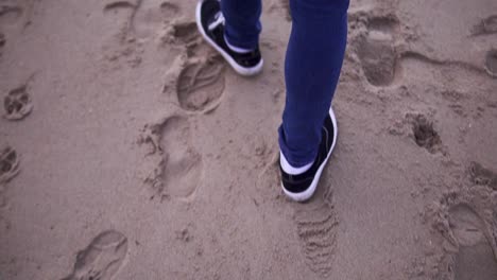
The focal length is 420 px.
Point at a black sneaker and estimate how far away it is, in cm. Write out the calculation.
Pixel: (313, 173)
Opposite edges: (292, 198), (336, 119)
Span in pixels = sqrt((336 - 292)^2 + (198 - 119)^2) = 90 px
Physical span ≈ 21.8 cm
Distance from the camera = focal length * physical span / span in pixels = 420 * 21.8 / 90 = 101.7 cm
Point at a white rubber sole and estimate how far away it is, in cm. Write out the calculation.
Pixel: (320, 170)
Opposite edges: (298, 202), (336, 118)
Span in pixels = sqrt((336 - 298)^2 + (202 - 118)^2) = 92 px
Physical span ≈ 22.2 cm
Distance from the camera = focal length * physical span / span in pixels = 420 * 22.2 / 92 = 101.3 cm
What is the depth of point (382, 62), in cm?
121.3
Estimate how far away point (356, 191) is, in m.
1.043
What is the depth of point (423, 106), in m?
1.140
